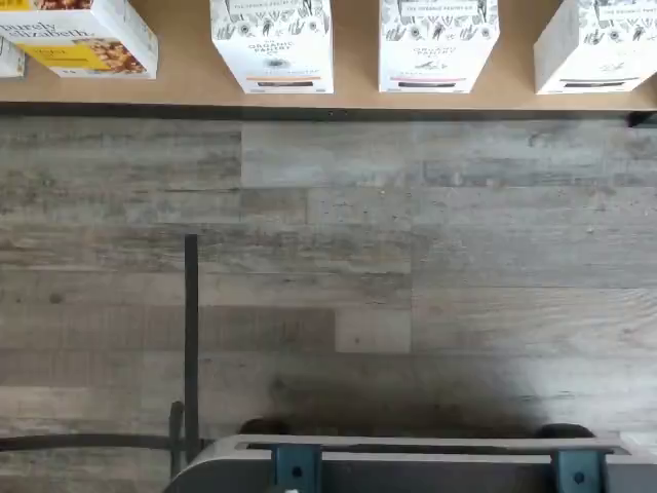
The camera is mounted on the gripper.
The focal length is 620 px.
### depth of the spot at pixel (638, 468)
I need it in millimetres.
Maybe 529 millimetres.

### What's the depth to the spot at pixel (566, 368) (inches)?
33.6 inches, roughly.

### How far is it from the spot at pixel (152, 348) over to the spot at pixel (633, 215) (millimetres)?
Straight line: 702 millimetres.

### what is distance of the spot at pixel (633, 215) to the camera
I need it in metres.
Depth: 0.862 metres.

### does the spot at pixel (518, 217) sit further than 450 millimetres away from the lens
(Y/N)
Y

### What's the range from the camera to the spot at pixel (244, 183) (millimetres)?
895 millimetres.

